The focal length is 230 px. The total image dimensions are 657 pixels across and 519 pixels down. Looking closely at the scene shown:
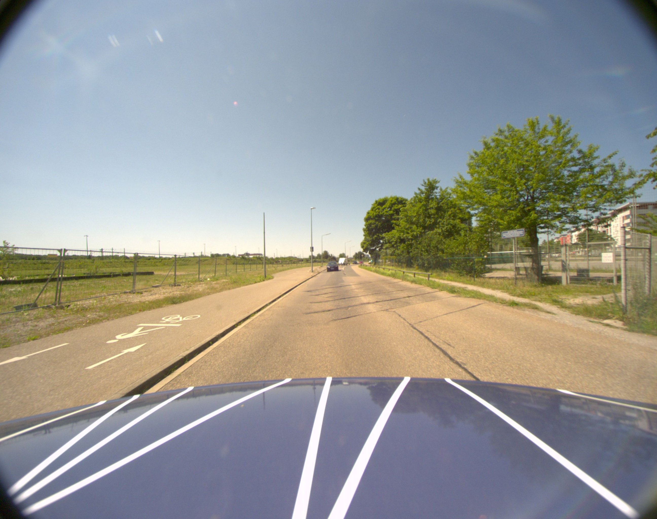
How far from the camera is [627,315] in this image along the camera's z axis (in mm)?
4974

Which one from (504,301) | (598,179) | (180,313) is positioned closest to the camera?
(180,313)

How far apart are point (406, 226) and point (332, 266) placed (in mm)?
11333

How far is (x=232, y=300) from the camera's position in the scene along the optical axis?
9.65 metres

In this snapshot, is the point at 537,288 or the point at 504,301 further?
the point at 537,288

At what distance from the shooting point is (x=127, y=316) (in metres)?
6.72

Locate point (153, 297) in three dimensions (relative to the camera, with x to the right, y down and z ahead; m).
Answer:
(-8.15, 1.65, 10.68)

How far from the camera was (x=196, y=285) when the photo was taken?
52.8 ft

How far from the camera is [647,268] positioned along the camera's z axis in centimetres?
594

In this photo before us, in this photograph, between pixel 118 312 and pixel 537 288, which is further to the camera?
pixel 537 288

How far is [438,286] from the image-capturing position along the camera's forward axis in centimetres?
1170

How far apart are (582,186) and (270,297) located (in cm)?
1674

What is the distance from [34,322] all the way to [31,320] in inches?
23.4

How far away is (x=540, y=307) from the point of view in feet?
24.7

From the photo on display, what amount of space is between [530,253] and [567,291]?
13.1ft

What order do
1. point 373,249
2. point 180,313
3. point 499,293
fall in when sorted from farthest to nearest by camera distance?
point 373,249 → point 499,293 → point 180,313

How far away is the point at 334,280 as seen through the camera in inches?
759

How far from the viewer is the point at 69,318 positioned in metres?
6.73

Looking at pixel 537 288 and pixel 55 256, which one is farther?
pixel 537 288

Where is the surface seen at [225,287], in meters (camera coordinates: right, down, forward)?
(-6.66, 1.61, 14.69)

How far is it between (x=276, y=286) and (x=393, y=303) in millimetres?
8521

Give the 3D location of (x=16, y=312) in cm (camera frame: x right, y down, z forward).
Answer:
(-1003, 162, 738)

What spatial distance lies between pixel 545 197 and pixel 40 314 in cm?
2267
